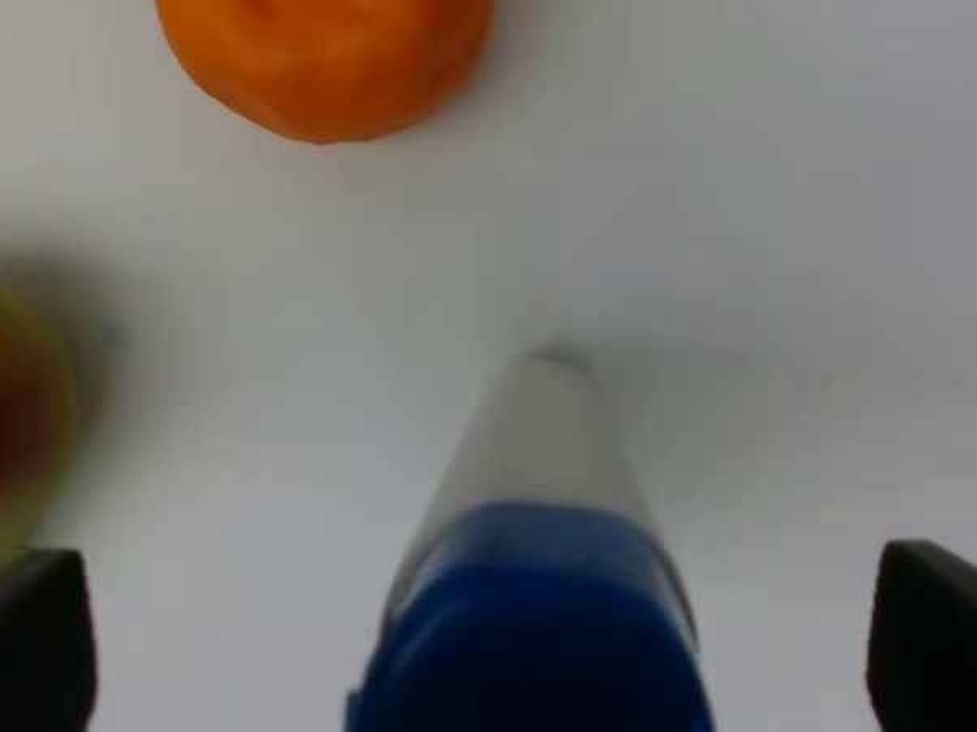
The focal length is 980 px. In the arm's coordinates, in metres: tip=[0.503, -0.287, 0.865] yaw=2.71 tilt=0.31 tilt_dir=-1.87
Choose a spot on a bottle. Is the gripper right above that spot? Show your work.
Bottle: pixel (537, 617)
Spot straight below the gripper: (491, 597)
Error right in the image ≈ 0.004 m
Error up in the image ≈ 0.011 m, ignoring height (the point only appears below the landing spot because of the viewpoint)
Image right, in the arm's axes = (cos(yaw), sin(yaw)) = (cos(2.71), sin(2.71)) = (-0.908, 0.418)
Image up, in the arm's axes = (-sin(yaw), cos(yaw)) = (-0.418, -0.908)
Move = error right · image right + error up · image up = 0.004 · (-0.908, 0.418) + 0.011 · (-0.418, -0.908) = (-0.008, -0.008) m
New position = tip + move = (0.503, -0.287) + (-0.008, -0.008) = (0.495, -0.295) m
Distance to move = √((-0.008)² + (-0.008)²) = 0.011 m
Lined up (within 0.02 m)? 0.011 < 0.02, so yes
